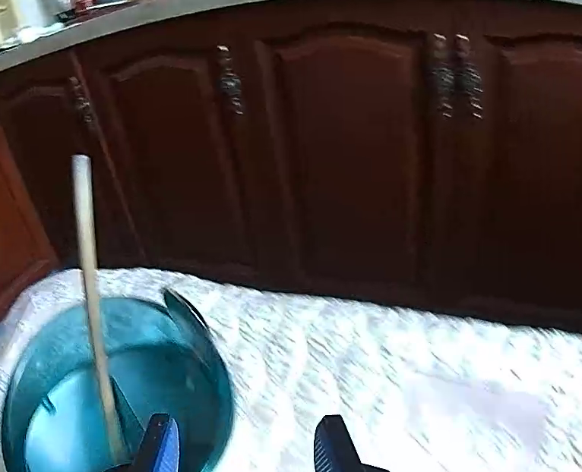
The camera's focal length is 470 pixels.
(1) The spot at pixel (349,12) and the spot at pixel (94,448): distance?
1: 748 millimeters
2: 463 millimeters
3: 1207 millimeters
Solution: 1
(2) distance from camera to the spot at pixel (275,280)?
1: 4237 millimeters
2: 1150 millimeters
3: 2208 millimeters
4: 8131 millimeters
Solution: 2
(3) Given the spot at pixel (349,12) and the spot at pixel (356,354), return the one closer to the camera.
1: the spot at pixel (349,12)
2: the spot at pixel (356,354)
Solution: 2
(4) What's the range from the camera to the spot at pixel (495,168)?
1: 795 millimeters
2: 429 millimeters
Solution: 1
(5) Tell me the distance from the viewpoint to the spot at pixel (49,232).
1: 1357 millimeters
2: 881 millimeters
Solution: 1
(6) which is nearer, the spot at pixel (350,231) or the spot at pixel (94,448)
1: the spot at pixel (94,448)
2: the spot at pixel (350,231)
Solution: 1
(7) How far is the spot at pixel (275,280) located from the spot at pixel (495,168)?
1: 1260 millimeters
2: 594 millimeters
Solution: 2
(8) In the actual world, the spot at pixel (350,231) is how far from the spot at pixel (49,232)?
1: 961 millimeters
2: 461 millimeters
Solution: 1
